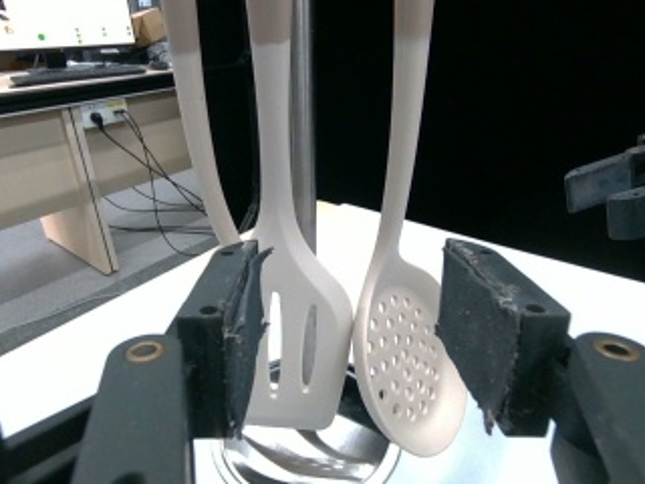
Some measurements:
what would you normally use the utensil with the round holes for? it's for lifting food out of liquid while letting the liquid drain away.
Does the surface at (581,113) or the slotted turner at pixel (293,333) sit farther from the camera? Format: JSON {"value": "surface at (581,113)"}
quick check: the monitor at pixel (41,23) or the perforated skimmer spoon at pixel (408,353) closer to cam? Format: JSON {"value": "perforated skimmer spoon"}
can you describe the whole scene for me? pale kitchen utensils hang around a metal pole above a shiny round base on a white table, with a gripper's two dark, worn jaws open in front of them. behind, on the left, there's a desk with a monitor and keyboard, and black cables run down from an outlet on its side. the background on the right is mostly black, with part of another dark gripper-like object at the edge.
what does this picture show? a dark gripper's open jaws in front of pale kitchen utensils hanging by a metal pole, with an office desk in the background.
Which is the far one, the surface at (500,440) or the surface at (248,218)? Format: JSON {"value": "surface at (248,218)"}
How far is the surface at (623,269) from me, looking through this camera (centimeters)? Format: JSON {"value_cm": 109.5}
